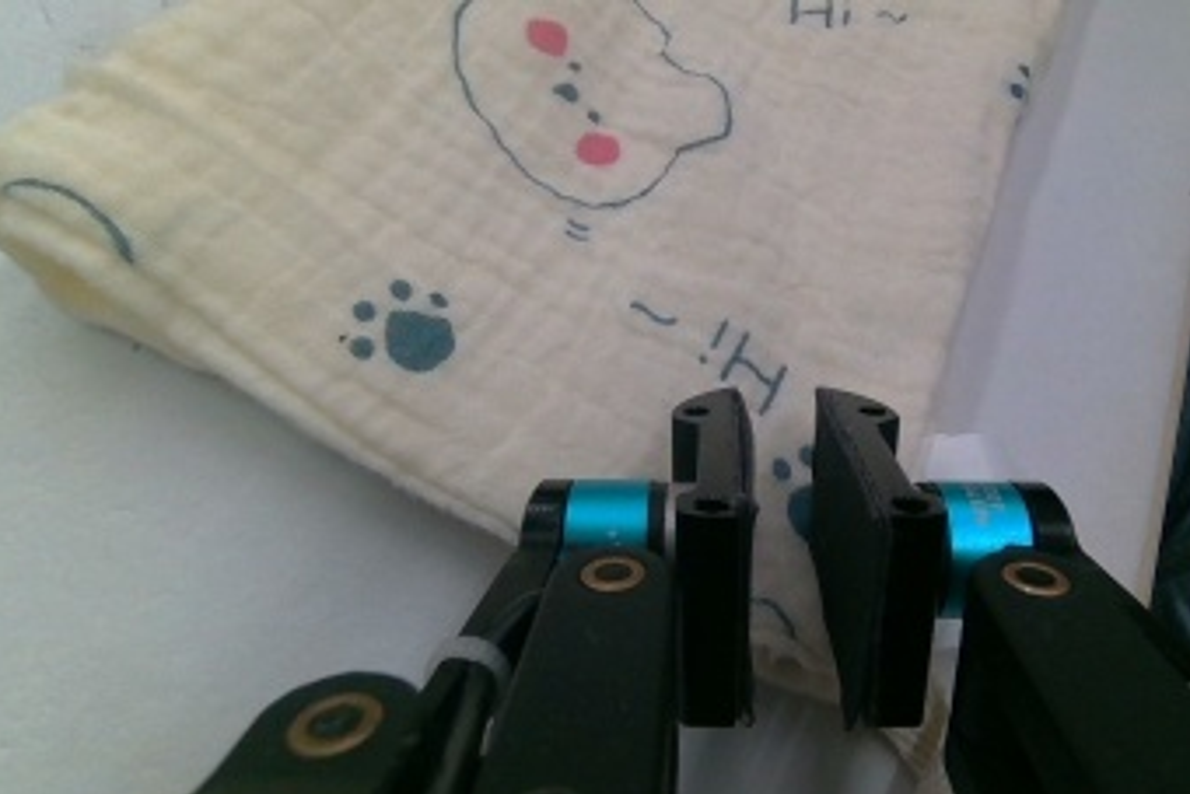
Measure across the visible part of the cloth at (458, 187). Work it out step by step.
Physical span ≈ 14.1 cm
Endpoints: (91, 64), (947, 351)
Span in the image = √((947 - 91)² + (351 - 64)²) = 903 px
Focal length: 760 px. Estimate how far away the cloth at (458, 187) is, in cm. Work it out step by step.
Distance = focal length × physical span / span in the image = 760 × 14.1 / 903 = 11.9 cm
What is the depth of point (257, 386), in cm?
11.0
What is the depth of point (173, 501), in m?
0.107
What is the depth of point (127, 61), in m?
0.112
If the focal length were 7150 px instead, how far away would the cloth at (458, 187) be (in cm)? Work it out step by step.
Distance = focal length × physical span / span in the image = 7150 × 14.1 / 903 = 111.6 cm
